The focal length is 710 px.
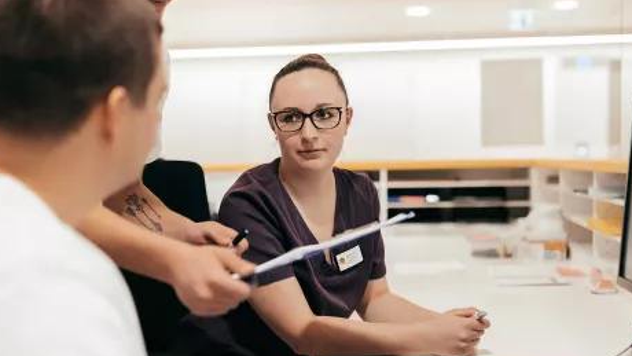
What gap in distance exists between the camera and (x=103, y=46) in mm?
637

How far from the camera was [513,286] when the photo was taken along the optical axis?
2.33 m

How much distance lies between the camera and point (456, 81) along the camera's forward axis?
6.93m

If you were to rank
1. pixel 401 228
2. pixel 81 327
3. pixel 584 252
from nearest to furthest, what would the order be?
pixel 81 327
pixel 584 252
pixel 401 228

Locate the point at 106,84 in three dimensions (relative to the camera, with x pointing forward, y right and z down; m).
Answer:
(0.65, -0.19, -0.08)

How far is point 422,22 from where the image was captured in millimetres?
6169

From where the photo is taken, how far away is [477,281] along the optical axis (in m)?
2.51

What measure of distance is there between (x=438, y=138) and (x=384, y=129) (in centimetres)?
54

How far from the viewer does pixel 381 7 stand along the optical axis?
18.2ft

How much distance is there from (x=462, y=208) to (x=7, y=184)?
5.29m

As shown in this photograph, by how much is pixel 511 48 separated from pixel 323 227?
5.91m

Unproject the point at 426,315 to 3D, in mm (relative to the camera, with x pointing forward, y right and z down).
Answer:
(1540, 239, 297)

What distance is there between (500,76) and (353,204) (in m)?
5.70

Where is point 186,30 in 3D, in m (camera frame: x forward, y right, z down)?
(6.20, -1.13, -1.27)

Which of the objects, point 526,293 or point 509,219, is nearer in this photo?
point 526,293

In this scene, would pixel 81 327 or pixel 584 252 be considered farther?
pixel 584 252

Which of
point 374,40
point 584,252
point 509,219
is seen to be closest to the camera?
point 584,252

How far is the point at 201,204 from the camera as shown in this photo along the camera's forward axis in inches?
69.9

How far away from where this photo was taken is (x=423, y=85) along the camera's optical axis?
273 inches

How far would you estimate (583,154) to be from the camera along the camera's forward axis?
6.95 meters

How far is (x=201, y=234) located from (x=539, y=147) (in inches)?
249

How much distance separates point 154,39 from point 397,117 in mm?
6376

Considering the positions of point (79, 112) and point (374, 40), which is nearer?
point (79, 112)
